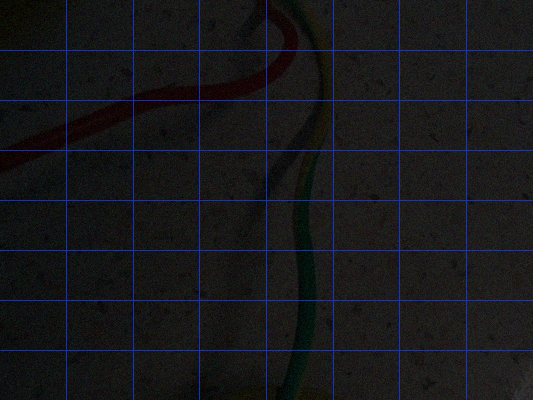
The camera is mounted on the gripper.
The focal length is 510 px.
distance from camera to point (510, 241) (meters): 0.110
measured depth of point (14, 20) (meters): 0.127
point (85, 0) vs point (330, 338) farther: point (85, 0)
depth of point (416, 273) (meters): 0.106
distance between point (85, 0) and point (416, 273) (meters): 0.103
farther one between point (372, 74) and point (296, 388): point (372, 74)
